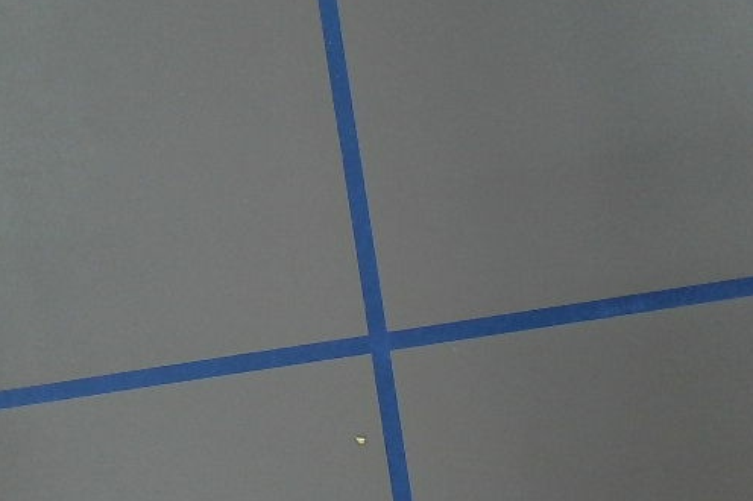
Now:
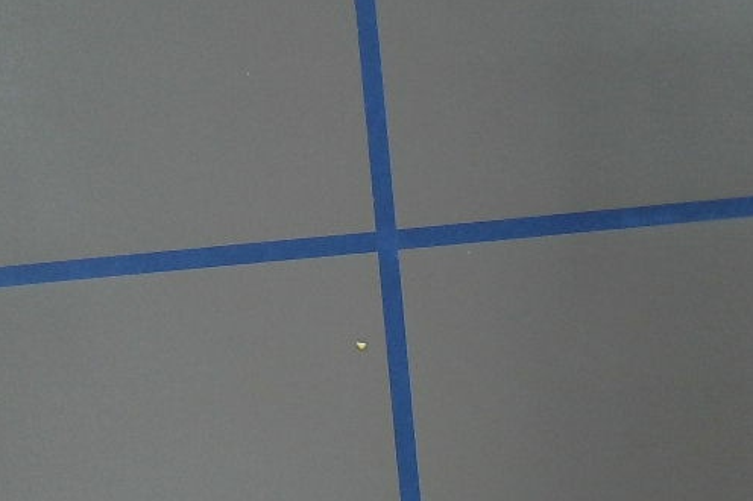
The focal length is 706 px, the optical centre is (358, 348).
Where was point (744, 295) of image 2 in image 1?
[720, 375]
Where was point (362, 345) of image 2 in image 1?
[361, 440]
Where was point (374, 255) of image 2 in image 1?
[368, 357]
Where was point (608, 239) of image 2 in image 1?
[585, 329]
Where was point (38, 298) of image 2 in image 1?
[70, 411]
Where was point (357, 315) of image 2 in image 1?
[356, 412]
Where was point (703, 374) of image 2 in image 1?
[686, 452]
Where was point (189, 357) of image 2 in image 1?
[205, 459]
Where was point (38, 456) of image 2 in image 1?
out of view
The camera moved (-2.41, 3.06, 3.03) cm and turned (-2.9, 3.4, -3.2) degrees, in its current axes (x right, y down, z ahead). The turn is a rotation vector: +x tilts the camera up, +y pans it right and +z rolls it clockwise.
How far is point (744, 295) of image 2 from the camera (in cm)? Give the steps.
Match in image 1: (720, 375)
Lens distortion: small
Without the rotation = (720, 375) rotated by (2.9, -3.4, 3.2) degrees = (667, 357)
Parallax in x = 667 - 744 = -77 px
Pixels from centre = 667 - 358 = 309 px
Depth = (focal length * move right - pixels from centre * move ahead) / parallax = (706 * (-2.41) - 309 * 3.03) / (-77) = (-1701.46 - 936.27) / (-77) = -2637.73 / (-77) = 34.3 cm
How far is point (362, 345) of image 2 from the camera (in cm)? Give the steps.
Match in image 1: (361, 440)
Lens distortion: small
Without the rotation = (361, 440) rotated by (2.9, -3.4, 3.2) degrees = (315, 403)
Parallax in y = 403 - 345 = 58 px
Pixels from centre = 403 - 348 = 55 px
Depth = (focal length * move down - pixels from centre * move ahead) / parallax = (706 * 3.06 - 55 * 3.03) / 58 = (2160.36 - 166.65) / 58 = 1993.71 / 58 = 34.4 cm
